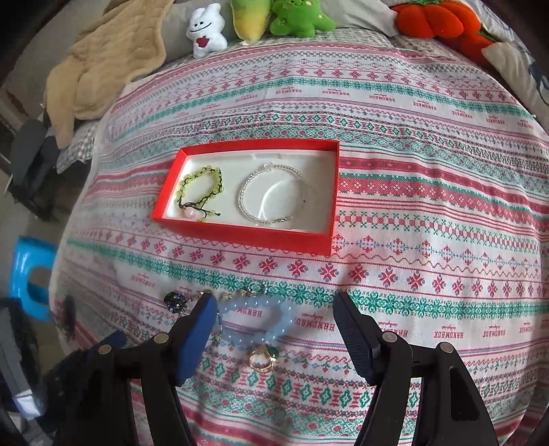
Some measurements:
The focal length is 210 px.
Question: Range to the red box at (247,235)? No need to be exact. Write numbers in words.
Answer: One hundred seventy-seven millimetres

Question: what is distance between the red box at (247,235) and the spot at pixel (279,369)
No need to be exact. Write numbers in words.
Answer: One hundred twenty-six millimetres

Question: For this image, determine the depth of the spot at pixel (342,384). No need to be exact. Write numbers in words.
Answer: One hundred forty-six millimetres

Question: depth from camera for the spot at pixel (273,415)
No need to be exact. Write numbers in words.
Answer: One hundred forty-six millimetres

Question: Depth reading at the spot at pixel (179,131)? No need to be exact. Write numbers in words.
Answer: Two hundred eighty-four millimetres

